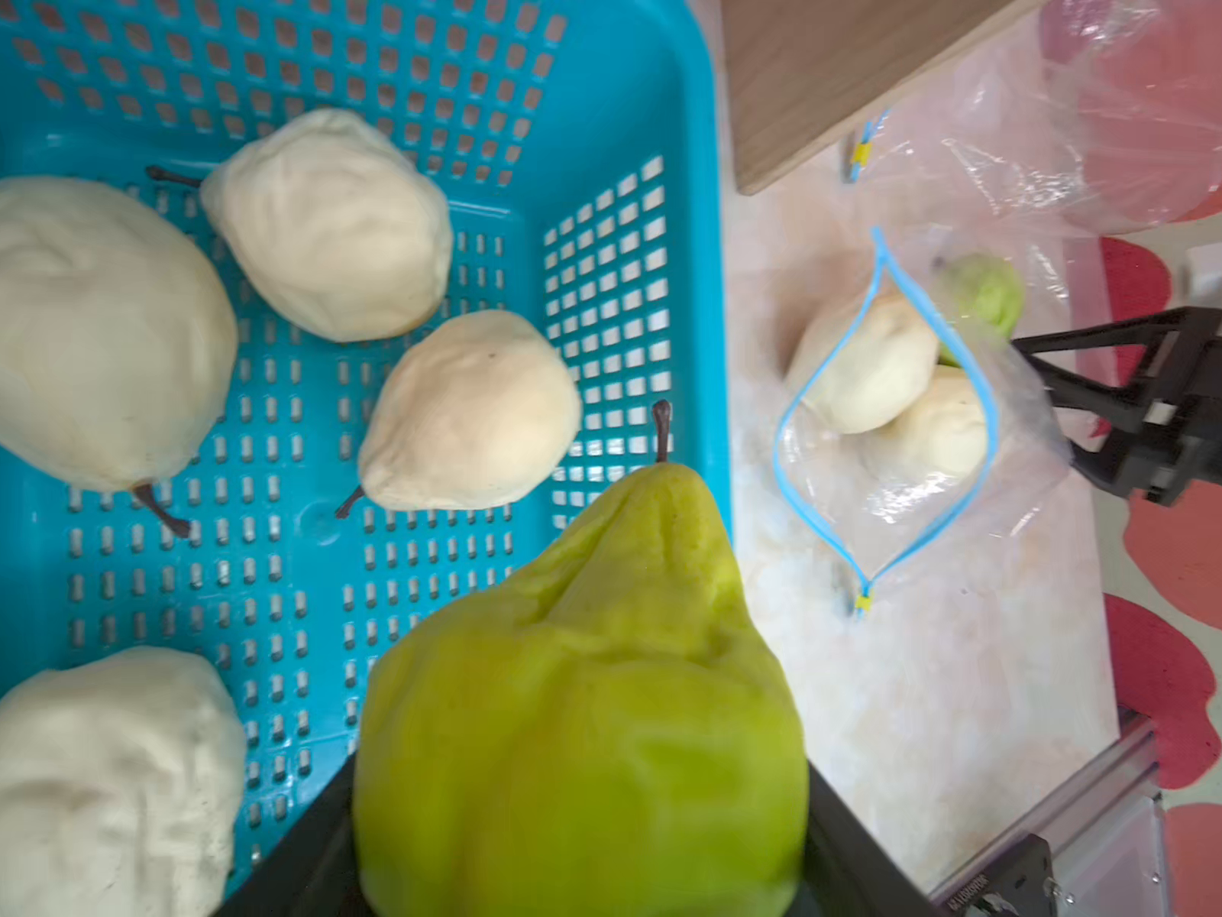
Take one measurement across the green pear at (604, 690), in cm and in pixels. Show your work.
Actual size ≈ 5.9 cm
Edge pixels: (368, 690), (790, 690)
Apparent size = 790 − 368 = 422 px
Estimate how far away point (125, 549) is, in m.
0.192
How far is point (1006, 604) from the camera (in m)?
0.418
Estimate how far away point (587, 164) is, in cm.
21.8
